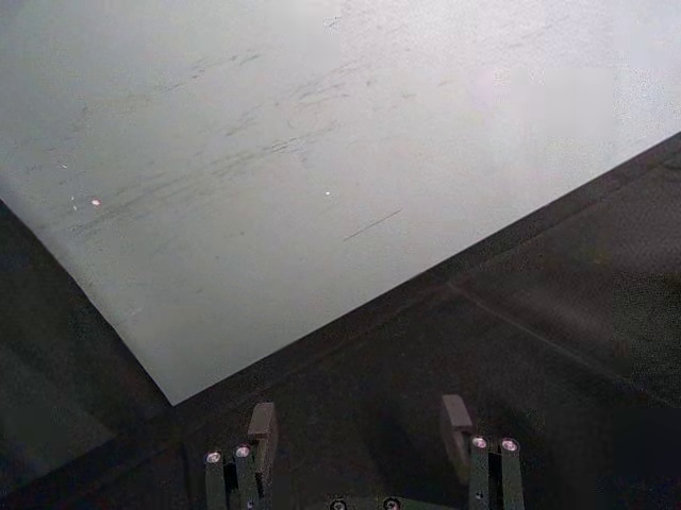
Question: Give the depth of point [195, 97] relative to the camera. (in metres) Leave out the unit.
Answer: 0.60

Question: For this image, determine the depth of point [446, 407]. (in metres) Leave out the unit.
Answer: 0.17

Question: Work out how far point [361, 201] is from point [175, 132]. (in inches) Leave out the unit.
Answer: 13

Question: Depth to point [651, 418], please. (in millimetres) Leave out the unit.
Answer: 253

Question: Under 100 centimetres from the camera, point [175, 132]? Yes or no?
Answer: Yes

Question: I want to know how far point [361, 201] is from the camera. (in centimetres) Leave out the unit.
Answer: 74

